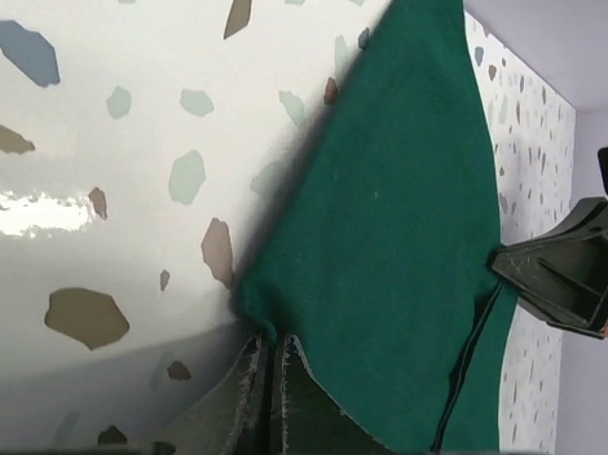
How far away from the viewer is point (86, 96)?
0.110 metres

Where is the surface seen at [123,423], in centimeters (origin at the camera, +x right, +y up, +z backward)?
(-4.4, -4.7, -11.9)

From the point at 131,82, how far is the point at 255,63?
0.046 m

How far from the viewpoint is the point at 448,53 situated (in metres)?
0.260

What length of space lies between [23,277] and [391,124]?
0.163 m

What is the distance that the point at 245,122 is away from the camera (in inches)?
5.94

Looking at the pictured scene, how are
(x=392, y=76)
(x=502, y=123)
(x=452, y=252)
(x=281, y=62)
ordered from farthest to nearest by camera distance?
(x=502, y=123) > (x=452, y=252) > (x=392, y=76) > (x=281, y=62)

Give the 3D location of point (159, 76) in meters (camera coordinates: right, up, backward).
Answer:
(-0.035, 0.037, -0.126)

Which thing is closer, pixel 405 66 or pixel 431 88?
pixel 405 66

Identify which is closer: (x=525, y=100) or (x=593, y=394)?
(x=525, y=100)

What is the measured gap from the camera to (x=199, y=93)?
137 millimetres

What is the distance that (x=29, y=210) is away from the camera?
0.100m

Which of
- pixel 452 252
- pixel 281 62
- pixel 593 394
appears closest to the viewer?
pixel 281 62

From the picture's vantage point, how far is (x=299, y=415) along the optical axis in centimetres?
8.6

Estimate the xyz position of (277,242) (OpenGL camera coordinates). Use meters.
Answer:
(-0.008, -0.005, -0.157)

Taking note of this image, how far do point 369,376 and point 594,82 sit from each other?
44.9 centimetres

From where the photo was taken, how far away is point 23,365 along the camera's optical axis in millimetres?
100

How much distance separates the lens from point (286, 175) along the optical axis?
169mm

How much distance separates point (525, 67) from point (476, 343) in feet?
0.838

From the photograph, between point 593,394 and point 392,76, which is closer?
point 392,76

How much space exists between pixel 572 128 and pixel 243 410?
710 millimetres

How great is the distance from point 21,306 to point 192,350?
0.160 feet

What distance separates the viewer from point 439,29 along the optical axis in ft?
0.821
